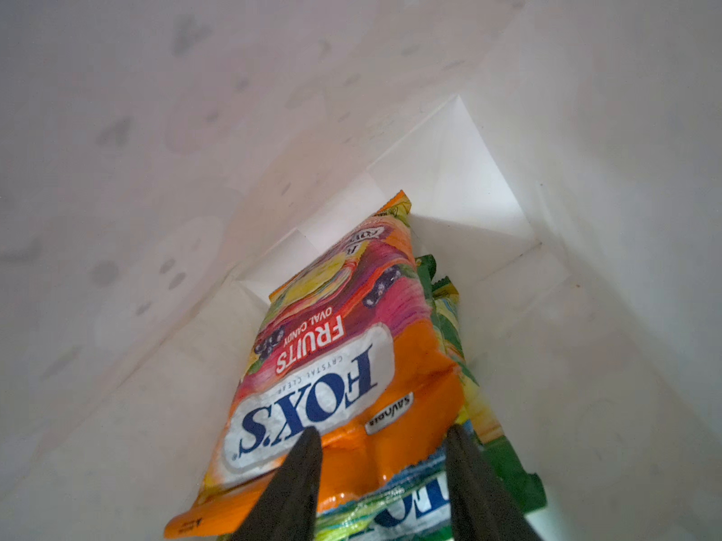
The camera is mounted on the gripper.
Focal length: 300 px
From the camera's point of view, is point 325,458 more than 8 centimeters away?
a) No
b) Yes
b
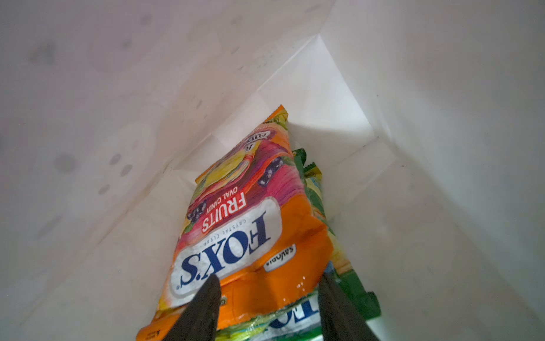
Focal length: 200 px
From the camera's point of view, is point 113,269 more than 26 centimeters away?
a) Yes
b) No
b
